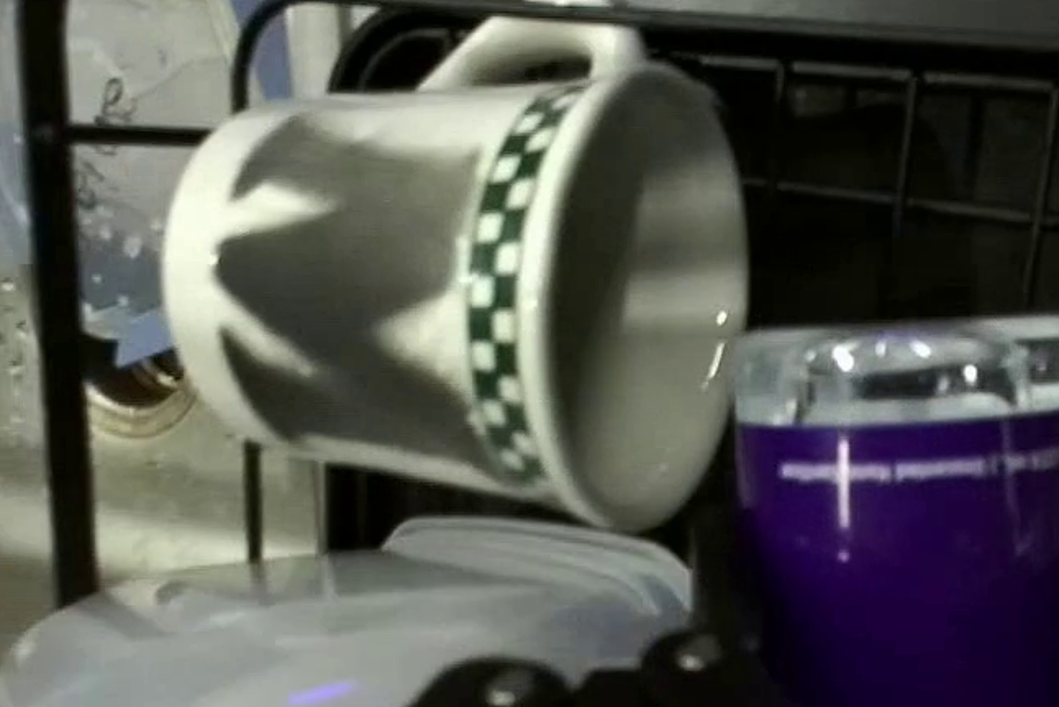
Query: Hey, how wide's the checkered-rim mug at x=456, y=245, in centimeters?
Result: about 11.5 centimeters
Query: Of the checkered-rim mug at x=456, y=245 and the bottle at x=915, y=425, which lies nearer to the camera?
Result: the bottle
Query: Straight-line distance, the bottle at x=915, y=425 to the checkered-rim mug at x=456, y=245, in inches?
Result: about 3.6 inches
